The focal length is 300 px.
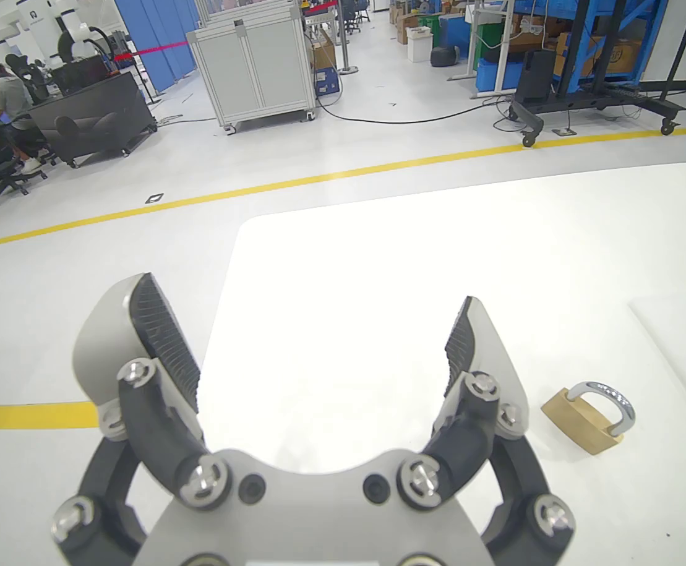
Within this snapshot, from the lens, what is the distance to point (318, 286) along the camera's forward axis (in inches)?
13.79

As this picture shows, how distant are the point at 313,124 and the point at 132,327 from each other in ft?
9.780

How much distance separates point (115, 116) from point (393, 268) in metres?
3.689

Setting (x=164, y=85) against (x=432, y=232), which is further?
(x=164, y=85)

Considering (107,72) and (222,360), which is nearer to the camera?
(222,360)

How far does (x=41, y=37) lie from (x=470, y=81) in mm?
4211

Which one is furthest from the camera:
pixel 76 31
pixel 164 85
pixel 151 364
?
pixel 164 85

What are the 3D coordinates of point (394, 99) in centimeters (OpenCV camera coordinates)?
(50.3, -177.3, 285.6)

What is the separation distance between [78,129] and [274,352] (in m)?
3.768

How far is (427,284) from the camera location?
0.336 metres

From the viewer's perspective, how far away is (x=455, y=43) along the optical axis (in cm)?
355.4

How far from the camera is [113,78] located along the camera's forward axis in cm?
261.8

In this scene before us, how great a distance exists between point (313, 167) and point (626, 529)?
2148 millimetres

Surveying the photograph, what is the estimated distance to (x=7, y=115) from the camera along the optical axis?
240.9cm

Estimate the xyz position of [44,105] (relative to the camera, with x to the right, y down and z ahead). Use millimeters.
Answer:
(-2811, -1686, 2406)

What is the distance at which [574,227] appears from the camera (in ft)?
1.211

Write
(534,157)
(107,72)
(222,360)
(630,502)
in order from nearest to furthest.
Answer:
(630,502)
(222,360)
(534,157)
(107,72)

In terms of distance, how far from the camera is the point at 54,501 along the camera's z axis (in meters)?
0.771

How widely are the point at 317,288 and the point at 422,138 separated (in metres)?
2.189

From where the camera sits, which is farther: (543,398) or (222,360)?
(222,360)

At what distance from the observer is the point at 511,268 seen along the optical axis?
1.110 ft

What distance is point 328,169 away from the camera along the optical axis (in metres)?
2.019

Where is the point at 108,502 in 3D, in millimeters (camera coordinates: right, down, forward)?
(-54, 51, 61)
